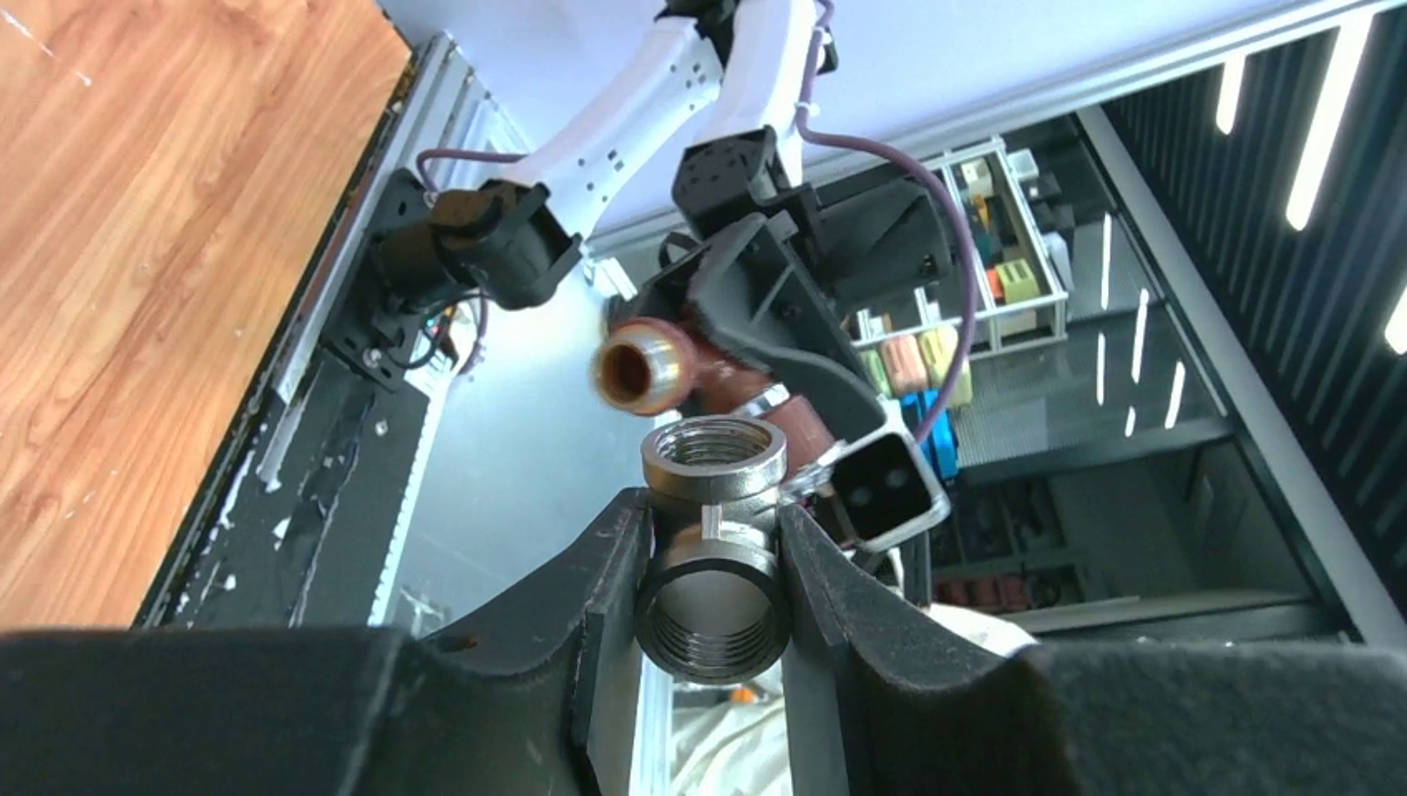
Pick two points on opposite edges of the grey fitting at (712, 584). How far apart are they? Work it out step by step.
Physical span ~ 4.8 cm
Opposite edges: (712, 417), (712, 684)
Apparent span = 684 - 417 = 267 px
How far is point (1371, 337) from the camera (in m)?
2.957
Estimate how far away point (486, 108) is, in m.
0.770
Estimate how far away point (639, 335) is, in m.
0.190
